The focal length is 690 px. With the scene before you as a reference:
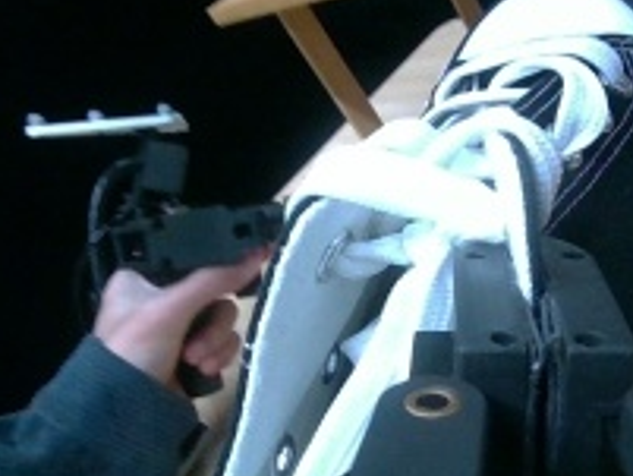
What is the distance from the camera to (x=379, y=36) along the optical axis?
1.212 meters

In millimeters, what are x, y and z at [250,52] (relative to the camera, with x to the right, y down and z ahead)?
(-108, -325, 1258)

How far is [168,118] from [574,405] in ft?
1.201

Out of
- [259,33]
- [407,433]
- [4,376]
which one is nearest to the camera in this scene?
[407,433]

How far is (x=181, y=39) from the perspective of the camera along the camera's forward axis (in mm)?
1192

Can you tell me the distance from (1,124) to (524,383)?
3.629ft

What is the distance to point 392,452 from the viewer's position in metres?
0.063

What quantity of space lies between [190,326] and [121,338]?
0.039 m

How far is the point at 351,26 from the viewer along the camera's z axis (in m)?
1.186

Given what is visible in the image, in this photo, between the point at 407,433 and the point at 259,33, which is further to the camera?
the point at 259,33

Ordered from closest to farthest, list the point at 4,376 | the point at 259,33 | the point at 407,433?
1. the point at 407,433
2. the point at 4,376
3. the point at 259,33

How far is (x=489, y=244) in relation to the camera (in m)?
0.114

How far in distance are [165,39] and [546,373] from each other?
1.181 meters

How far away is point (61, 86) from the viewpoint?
1.105 meters

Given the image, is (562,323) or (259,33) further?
(259,33)

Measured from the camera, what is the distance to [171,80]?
1.187m

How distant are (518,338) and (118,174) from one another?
0.347m

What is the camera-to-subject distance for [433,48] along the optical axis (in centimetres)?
72.5

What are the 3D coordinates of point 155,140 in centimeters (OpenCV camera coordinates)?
(-8.7, -5.5, 41.2)

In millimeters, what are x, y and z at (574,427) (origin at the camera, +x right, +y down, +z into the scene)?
(29, 22, 73)

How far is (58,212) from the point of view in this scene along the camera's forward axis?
3.664ft

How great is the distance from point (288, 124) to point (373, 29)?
0.766ft

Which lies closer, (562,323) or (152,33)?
(562,323)
